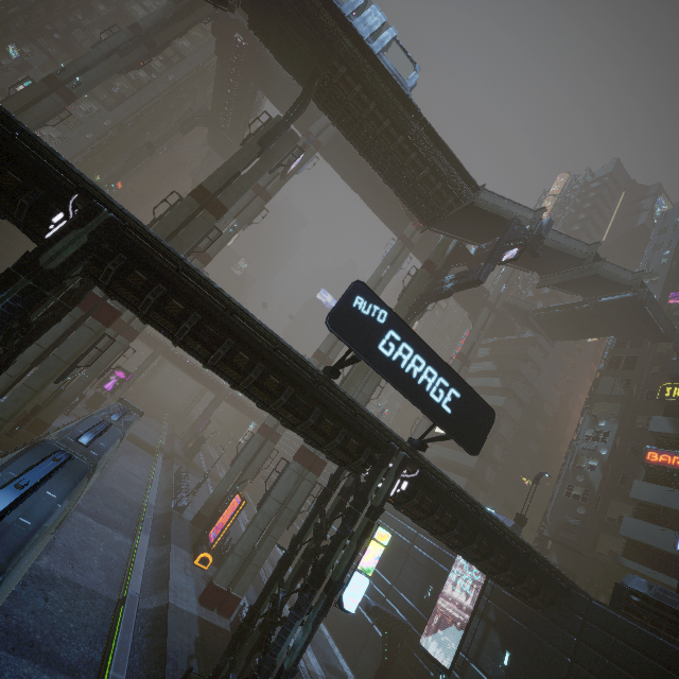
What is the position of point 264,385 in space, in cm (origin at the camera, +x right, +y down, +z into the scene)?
(-268, 165, 1215)

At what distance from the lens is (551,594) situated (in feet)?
56.2

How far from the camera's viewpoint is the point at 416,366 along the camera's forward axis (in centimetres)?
1173

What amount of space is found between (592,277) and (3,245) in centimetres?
5120

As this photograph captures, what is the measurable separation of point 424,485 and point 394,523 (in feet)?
59.2

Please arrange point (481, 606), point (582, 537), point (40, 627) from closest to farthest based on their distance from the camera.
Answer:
point (40, 627) → point (481, 606) → point (582, 537)

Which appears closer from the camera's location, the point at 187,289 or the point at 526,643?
the point at 187,289

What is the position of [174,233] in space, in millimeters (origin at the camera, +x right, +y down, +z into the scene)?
(-9825, -6287, 20219)

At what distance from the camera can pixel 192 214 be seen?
20.8 meters

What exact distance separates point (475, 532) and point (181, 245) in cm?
2204

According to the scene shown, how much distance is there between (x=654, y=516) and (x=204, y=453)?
65.1m

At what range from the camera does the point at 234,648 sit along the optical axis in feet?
44.1

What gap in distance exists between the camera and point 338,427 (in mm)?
13133

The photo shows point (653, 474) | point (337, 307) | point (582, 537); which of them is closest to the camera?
point (337, 307)

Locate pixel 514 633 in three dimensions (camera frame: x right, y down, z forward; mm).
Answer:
(9325, 15731, 18141)

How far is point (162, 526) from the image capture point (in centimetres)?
2656

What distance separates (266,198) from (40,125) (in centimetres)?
1803

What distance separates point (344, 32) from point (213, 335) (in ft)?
65.9

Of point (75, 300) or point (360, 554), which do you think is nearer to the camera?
point (75, 300)

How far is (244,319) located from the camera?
39.7 feet

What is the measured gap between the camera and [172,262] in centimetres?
1141

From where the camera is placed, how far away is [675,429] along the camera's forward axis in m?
27.1

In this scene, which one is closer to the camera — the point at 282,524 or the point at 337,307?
the point at 337,307
